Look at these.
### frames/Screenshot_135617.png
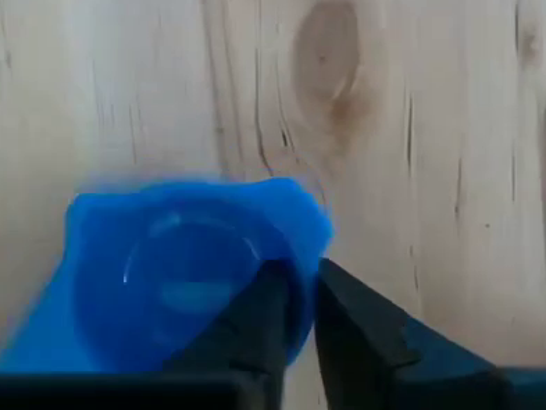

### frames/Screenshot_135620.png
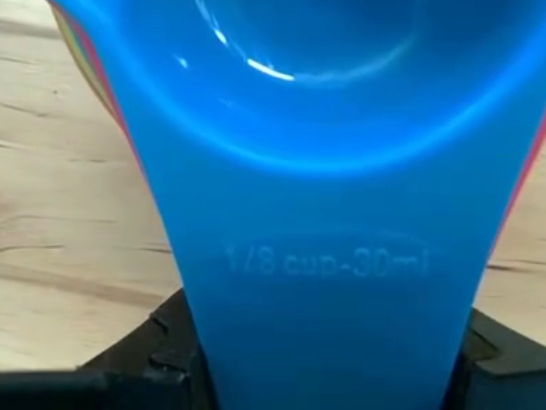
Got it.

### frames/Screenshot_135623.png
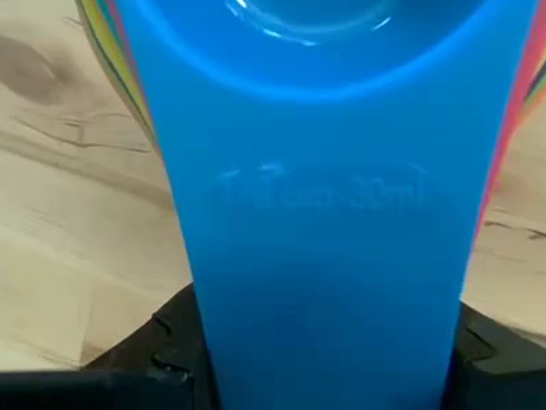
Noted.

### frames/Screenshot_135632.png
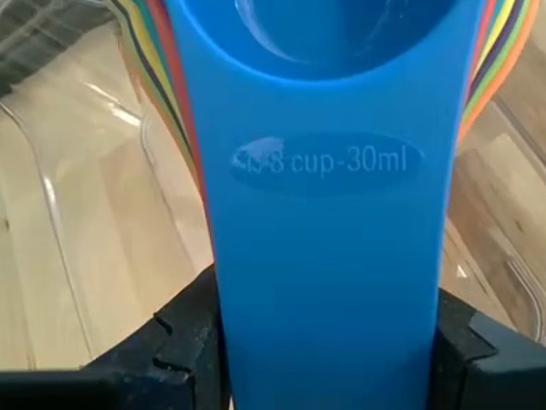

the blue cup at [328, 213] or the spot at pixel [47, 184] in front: the blue cup at [328, 213]
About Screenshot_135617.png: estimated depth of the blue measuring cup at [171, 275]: 5 inches
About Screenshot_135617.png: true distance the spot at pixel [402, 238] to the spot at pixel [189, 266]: 2 inches
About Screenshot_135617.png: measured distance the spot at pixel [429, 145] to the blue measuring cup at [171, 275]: 3 inches
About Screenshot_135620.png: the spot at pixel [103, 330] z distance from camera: 6 inches
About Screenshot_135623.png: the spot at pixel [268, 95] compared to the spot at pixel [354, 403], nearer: the spot at pixel [268, 95]
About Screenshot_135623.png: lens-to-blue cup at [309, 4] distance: 2 inches
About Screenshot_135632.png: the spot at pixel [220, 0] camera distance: 3 inches
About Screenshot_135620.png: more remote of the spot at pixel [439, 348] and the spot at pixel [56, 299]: the spot at pixel [56, 299]
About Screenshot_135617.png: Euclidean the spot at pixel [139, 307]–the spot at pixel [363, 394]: 3 inches
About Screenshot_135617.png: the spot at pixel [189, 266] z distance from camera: 5 inches
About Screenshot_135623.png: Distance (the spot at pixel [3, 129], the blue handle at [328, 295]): 6 inches
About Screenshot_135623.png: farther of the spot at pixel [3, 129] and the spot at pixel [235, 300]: the spot at pixel [3, 129]
